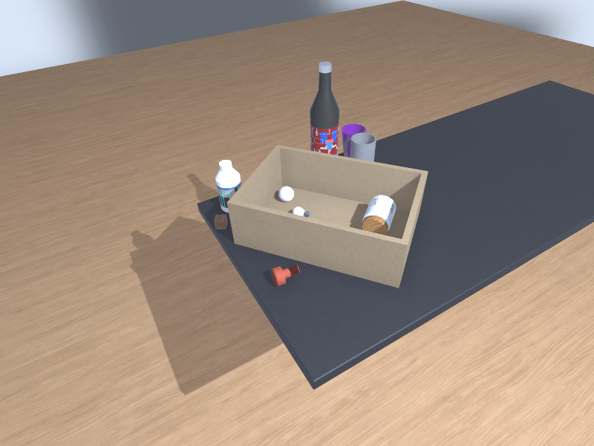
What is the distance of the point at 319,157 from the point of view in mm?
973

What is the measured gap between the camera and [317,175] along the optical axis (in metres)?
1.009

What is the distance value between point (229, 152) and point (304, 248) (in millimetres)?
2078

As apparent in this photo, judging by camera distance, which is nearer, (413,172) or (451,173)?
(413,172)

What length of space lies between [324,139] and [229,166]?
0.265 metres

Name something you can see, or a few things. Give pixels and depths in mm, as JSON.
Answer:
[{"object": "cube", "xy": [220, 221], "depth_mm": 935}, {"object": "jar", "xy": [379, 215], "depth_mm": 873}, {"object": "ball", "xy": [286, 193], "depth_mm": 994}, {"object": "bolt", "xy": [283, 275], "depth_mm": 788}]

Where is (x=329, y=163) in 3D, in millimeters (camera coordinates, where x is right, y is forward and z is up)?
(80, 973, 147)

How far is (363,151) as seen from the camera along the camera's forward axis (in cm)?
102.3

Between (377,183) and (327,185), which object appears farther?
(327,185)

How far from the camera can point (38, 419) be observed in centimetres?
139.1

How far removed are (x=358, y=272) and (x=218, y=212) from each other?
0.401 m

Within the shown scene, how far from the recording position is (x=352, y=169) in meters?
0.958

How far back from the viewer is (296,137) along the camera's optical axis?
2.893 m

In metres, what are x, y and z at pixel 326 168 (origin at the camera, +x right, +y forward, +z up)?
(0.074, 0.985, 0.137)

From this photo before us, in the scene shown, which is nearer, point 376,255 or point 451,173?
point 376,255

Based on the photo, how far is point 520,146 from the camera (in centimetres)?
119.8

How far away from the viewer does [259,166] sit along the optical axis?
0.936m

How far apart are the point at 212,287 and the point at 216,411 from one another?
582 millimetres
